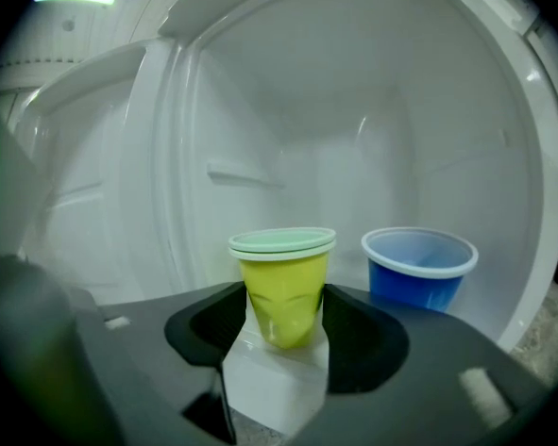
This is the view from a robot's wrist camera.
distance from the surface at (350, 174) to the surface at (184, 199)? 19.4 cm
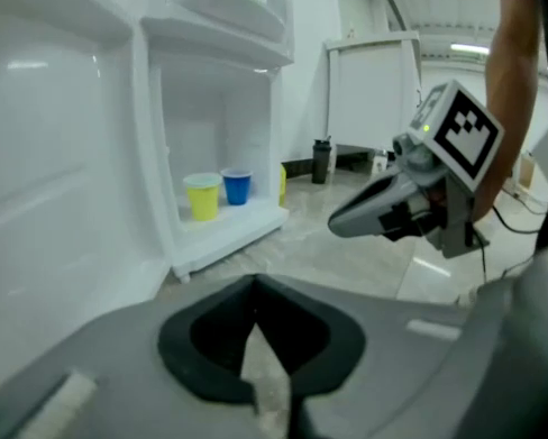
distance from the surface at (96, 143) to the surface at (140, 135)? 5.2 cm
